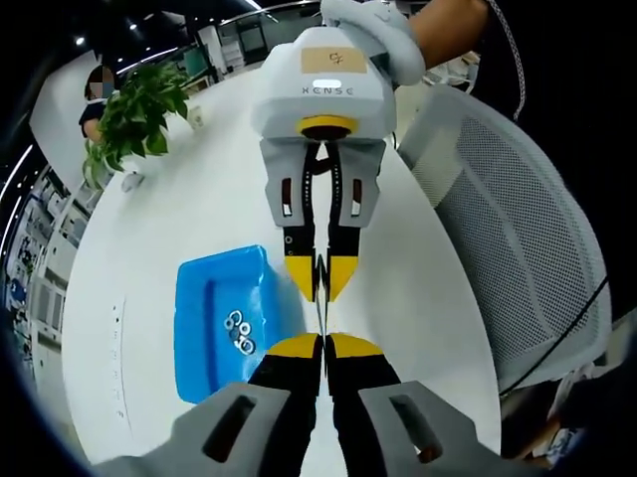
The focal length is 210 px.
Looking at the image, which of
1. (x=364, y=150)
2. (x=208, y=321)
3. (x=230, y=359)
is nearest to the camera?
(x=364, y=150)

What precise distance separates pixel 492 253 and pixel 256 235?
343 millimetres

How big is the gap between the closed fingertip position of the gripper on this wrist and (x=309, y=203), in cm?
9.1

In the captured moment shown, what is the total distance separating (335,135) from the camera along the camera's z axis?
0.292 feet

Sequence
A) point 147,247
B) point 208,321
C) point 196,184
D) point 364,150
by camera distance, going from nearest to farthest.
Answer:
point 364,150, point 208,321, point 147,247, point 196,184

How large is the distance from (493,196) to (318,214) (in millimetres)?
261

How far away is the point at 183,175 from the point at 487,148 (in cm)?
61.6

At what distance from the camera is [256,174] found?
36.5 cm

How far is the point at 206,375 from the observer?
185mm

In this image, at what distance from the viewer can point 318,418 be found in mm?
158

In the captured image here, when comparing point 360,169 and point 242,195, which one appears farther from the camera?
point 242,195

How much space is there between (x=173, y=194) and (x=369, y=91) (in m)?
0.485

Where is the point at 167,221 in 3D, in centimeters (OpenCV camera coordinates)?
(-31.3, -3.7, 34.3)

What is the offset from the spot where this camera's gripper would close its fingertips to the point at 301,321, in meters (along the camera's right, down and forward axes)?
(-0.026, 0.033, 0.105)

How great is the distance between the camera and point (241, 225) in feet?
0.999

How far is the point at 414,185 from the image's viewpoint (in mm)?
302

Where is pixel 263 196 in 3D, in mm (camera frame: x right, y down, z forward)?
(-96, -71, 331)

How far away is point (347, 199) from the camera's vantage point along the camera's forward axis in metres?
0.140

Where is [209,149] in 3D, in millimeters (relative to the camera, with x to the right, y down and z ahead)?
(-298, -239, 464)

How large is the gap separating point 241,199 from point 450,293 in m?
0.342

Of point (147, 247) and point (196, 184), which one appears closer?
point (147, 247)

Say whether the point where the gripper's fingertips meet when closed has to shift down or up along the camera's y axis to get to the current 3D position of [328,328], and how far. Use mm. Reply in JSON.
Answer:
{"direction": "down", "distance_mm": 38}

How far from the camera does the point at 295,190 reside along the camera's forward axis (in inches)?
5.46

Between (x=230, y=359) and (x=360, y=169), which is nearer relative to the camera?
(x=360, y=169)

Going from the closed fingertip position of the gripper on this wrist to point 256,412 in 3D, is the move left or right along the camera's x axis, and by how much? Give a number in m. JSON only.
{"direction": "left", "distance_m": 0.022}

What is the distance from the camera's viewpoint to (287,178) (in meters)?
0.136

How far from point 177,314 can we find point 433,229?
33.8 centimetres
